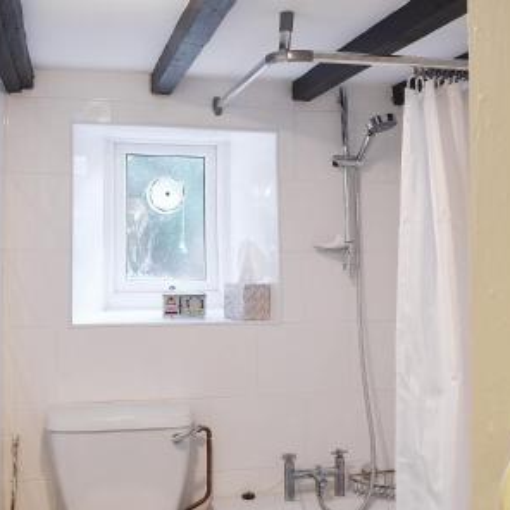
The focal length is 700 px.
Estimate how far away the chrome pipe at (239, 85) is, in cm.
214.6
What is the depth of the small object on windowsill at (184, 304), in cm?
249.8
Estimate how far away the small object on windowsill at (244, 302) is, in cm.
246.5
